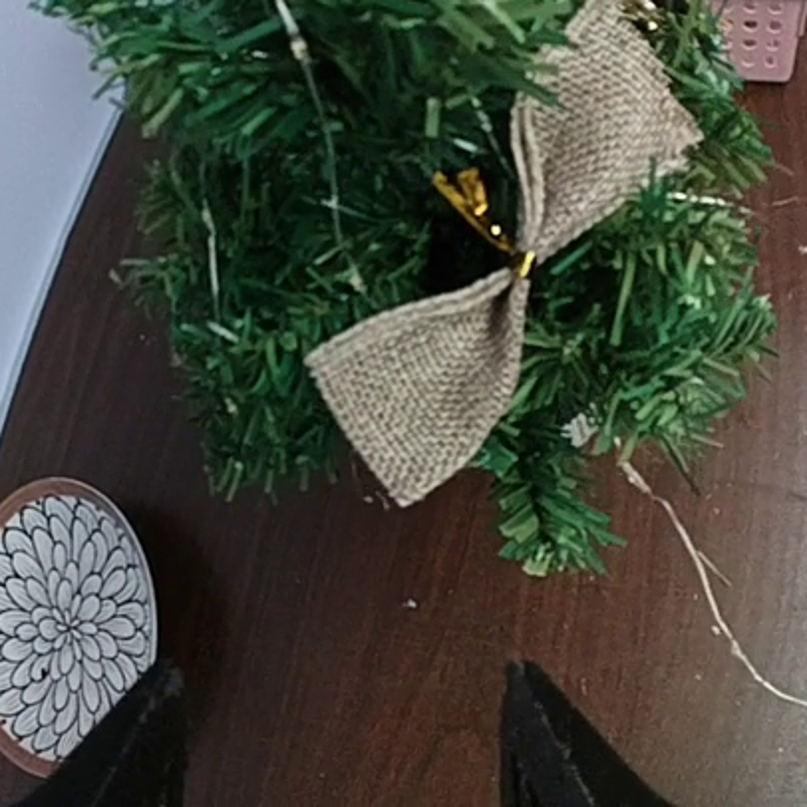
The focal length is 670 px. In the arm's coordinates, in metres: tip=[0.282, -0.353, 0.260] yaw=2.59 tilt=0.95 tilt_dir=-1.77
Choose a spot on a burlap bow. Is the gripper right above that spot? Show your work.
Burlap bow: pixel (420, 380)
Where the gripper would land: (563, 654)
Gap right in the picture ≈ 0.003 m
Gap up in the picture ≈ 0.063 m
Picture right, in the arm's axes = (cos(yaw), sin(yaw)) = (cos(2.59), sin(2.59)) = (-0.852, 0.524)
Picture up, in the arm's axes = (-sin(yaw), cos(yaw)) = (-0.524, -0.852)
Move = gap right * picture right + gap up * picture up = 0.003 * (-0.852, 0.524) + 0.063 * (-0.524, -0.852) = (-0.036, -0.052) m
Target = tip + move = (0.282, -0.353) + (-0.036, -0.052) = (0.246, -0.405) m
Length of the move = sqrt((-0.036)^2 + (-0.052)^2) = 0.063 m
Lined up (within 0.02 m)? 0.063 >= 0.02, so no
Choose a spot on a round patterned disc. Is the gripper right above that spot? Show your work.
Round patterned disc: pixel (56, 613)
Where the gripper would land: (563, 654)
Gap right in the picture ≈ -0.335 m
Gap up in the picture ≈ 0.019 m
Picture right, in the arm's axes = (cos(yaw), sin(yaw)) = (cos(2.59), sin(2.59)) = (-0.852, 0.524)
Picture up, in the arm's axes = (-sin(yaw), cos(yaw)) = (-0.524, -0.852)
Move = gap right * picture right + gap up * picture up = -0.335 * (-0.852, 0.524) + 0.019 * (-0.524, -0.852) = (0.275, -0.192) m
Target = tip + move = (0.282, -0.353) + (0.275, -0.192) = (0.557, -0.545) m
Length of the move = sqrt(0.275^2 + (-0.192)^2) = 0.335 m
Lined up (within 0.02 m)? 0.335 >= 0.02, so no
